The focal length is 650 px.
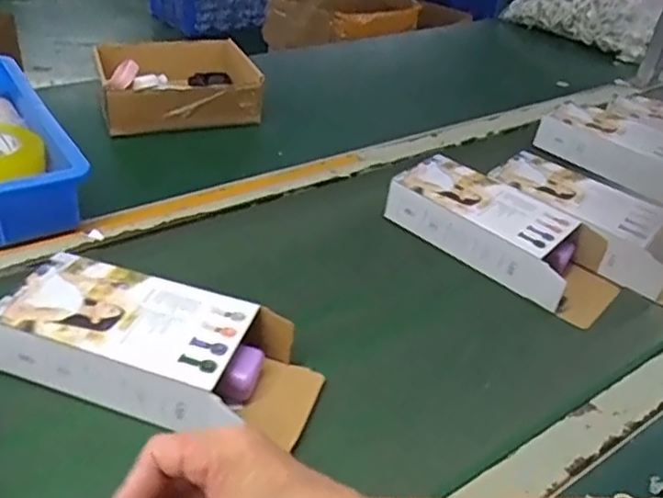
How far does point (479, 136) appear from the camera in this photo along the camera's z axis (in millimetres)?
953

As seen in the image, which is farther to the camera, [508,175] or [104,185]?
[104,185]

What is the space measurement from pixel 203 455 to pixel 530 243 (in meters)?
0.448

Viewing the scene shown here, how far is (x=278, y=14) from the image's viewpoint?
2.453 m

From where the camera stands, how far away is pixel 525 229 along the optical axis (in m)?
0.676

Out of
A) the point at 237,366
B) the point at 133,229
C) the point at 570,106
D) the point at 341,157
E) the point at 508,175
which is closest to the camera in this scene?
the point at 237,366

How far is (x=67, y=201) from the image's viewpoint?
64.5 cm

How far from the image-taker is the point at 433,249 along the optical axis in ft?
2.393

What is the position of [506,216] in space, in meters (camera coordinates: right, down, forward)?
(0.184, -0.034, 0.687)

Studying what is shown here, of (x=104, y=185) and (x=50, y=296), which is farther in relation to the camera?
(x=104, y=185)

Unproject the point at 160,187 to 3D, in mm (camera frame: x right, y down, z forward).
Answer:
(-231, -82, 877)

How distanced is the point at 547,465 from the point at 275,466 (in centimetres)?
28.9

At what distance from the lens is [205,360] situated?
49.3 cm

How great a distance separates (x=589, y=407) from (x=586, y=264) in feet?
0.685

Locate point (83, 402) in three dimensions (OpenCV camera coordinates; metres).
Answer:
(-0.194, 0.120, 0.508)

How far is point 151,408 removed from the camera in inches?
19.50

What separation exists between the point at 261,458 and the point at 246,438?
0.012 meters

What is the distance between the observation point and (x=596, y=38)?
4.322 ft

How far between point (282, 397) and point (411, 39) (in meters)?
1.011

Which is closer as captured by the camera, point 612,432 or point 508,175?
point 612,432

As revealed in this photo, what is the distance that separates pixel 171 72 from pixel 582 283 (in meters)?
0.679

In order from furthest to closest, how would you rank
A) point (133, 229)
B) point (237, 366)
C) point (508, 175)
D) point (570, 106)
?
1. point (570, 106)
2. point (508, 175)
3. point (133, 229)
4. point (237, 366)

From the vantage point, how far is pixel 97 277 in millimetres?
554
